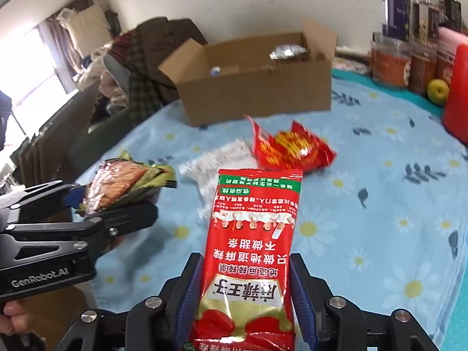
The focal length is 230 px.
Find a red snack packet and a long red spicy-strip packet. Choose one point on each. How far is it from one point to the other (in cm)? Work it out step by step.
Red snack packet: pixel (294, 149), depth: about 23.0 cm
Long red spicy-strip packet: pixel (241, 336), depth: about 9.5 cm
Difference across the image: about 13.0 cm
Depth difference = 23.0 - 9.5 = 13.5 cm
Distance = sqrt(difference across the image^2 + depth difference^2) = sqrt(13.0^2 + 13.5^2) = 18.7 cm
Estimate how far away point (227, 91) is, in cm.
30.1
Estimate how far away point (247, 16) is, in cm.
72.5
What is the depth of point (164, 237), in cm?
22.4
